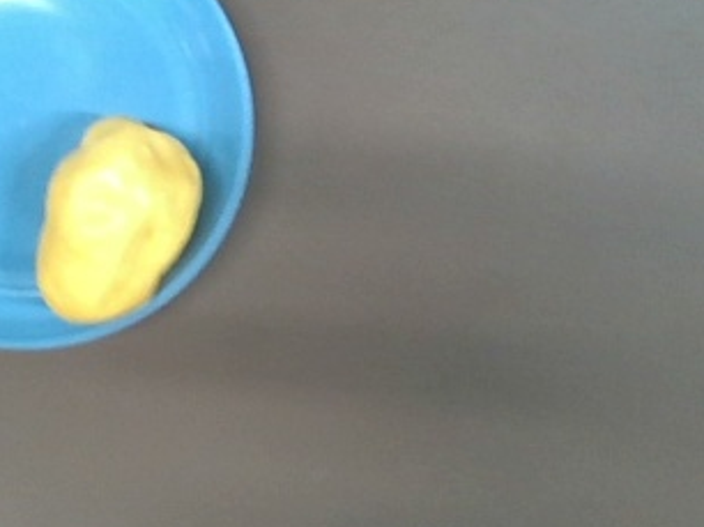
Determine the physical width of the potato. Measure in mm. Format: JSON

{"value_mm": 60}

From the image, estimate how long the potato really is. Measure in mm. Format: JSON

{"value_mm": 87}

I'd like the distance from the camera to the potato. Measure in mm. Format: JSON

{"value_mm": 355}

